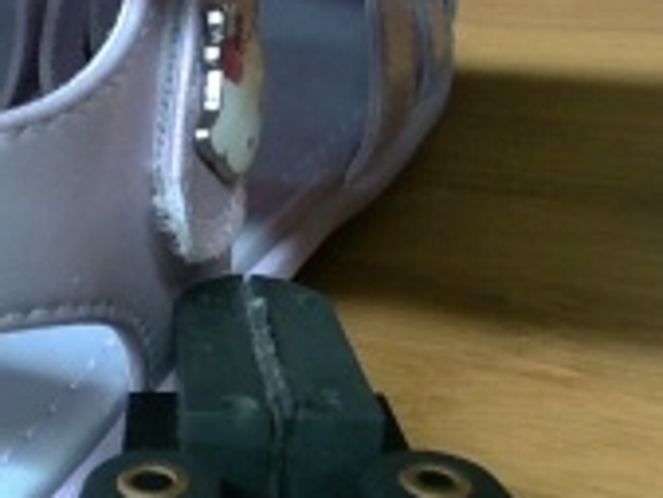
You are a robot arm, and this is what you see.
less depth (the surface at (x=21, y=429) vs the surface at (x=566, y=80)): surface at (x=21, y=429)
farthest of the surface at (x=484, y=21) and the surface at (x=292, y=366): surface at (x=484, y=21)
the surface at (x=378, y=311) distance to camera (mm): 130
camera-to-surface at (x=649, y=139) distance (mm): 163
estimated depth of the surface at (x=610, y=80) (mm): 179
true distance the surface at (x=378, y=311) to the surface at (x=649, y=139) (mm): 65
